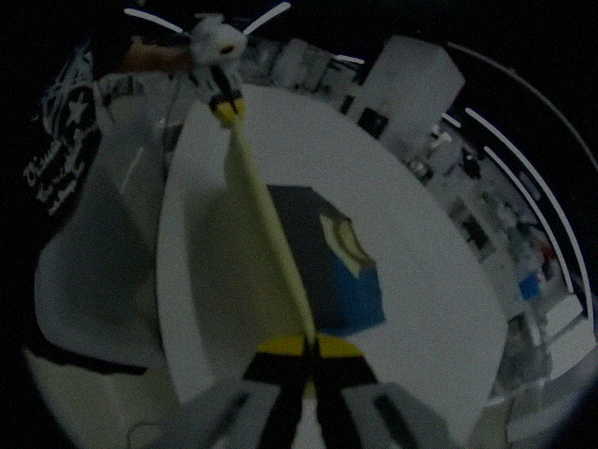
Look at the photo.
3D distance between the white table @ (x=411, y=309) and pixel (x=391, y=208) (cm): 34.4
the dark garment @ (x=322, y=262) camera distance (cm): 33.7
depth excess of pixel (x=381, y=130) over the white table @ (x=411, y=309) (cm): 196.2
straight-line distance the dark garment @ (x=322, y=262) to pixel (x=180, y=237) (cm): 24.2
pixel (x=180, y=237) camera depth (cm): 26.2
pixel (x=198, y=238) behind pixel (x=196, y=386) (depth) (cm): 12.1
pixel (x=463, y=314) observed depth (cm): 42.3
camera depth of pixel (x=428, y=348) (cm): 30.8
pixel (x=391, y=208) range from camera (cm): 58.8
